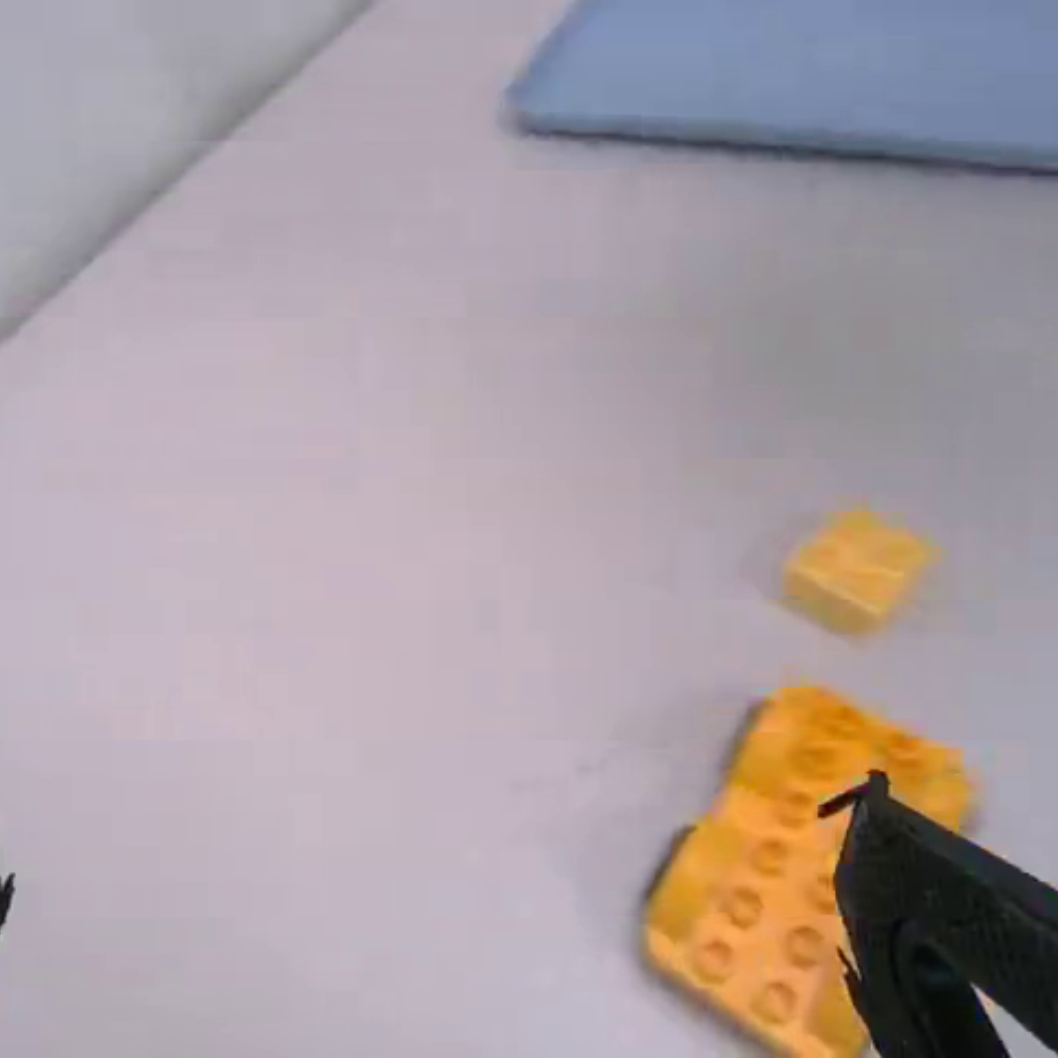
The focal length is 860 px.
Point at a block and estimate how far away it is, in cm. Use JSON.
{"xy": [851, 574], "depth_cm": 28.1}
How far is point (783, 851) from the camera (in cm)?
22.6
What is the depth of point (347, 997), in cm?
24.2
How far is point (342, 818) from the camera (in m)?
0.276
